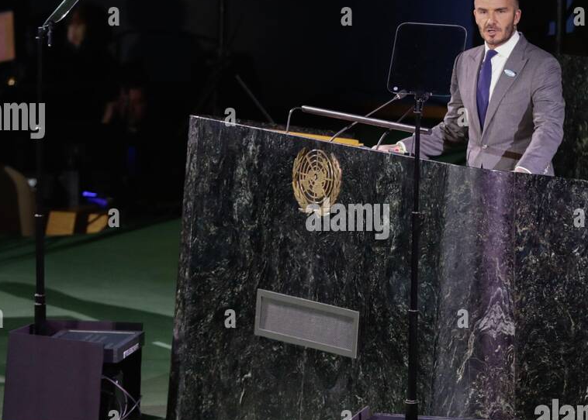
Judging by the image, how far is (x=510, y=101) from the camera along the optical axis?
10.1m

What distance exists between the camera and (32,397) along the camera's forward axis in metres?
11.4

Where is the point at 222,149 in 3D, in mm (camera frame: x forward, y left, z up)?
(11176, 278, 233)

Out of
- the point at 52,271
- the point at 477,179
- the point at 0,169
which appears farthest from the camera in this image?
the point at 0,169

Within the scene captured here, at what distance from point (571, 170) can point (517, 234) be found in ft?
16.4

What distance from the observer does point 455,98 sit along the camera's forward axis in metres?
10.6

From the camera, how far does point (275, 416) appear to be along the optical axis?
1073cm

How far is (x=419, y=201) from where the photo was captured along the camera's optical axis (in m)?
9.40

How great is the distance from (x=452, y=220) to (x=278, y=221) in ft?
4.48

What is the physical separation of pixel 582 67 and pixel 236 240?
12.2 feet

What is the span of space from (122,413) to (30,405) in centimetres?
50

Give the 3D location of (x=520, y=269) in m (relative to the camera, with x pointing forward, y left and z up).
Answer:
(9.45, -0.74, -0.19)

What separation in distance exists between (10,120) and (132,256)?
12.7ft

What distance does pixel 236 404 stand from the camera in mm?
11019

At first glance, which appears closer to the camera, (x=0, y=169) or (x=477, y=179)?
(x=477, y=179)

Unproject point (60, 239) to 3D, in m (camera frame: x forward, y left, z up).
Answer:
(20.66, 1.67, -0.21)

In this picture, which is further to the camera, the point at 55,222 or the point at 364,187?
the point at 55,222

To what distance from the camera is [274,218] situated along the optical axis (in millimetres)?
10723

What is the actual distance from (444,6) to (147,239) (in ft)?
11.6

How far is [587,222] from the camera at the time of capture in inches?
383

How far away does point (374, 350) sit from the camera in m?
10.0

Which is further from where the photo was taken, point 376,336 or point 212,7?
point 212,7

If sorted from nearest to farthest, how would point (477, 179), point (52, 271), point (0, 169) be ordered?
point (477, 179) < point (52, 271) < point (0, 169)
